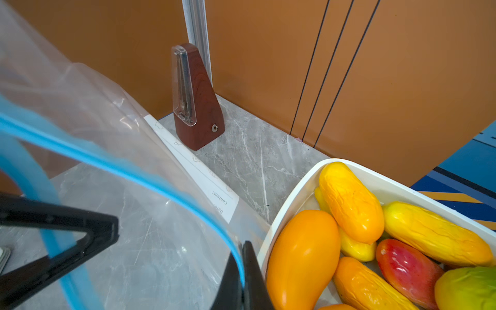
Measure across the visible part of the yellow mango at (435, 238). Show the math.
Actual span ≈ 4.9 cm
Edges: (427, 255), (445, 219)
Span in the image = √((445 − 427)² + (255 − 219)²) = 40 px
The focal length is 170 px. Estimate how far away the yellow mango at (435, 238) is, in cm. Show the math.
Depth = focal length × actual span ÷ span in the image = 170 × 4.9 ÷ 40 = 20.8 cm
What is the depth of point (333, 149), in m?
0.436
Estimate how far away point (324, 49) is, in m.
0.334
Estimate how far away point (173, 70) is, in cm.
34.5
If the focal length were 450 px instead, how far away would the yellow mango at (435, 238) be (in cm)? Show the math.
Depth = focal length × actual span ÷ span in the image = 450 × 4.9 ÷ 40 = 55.1 cm
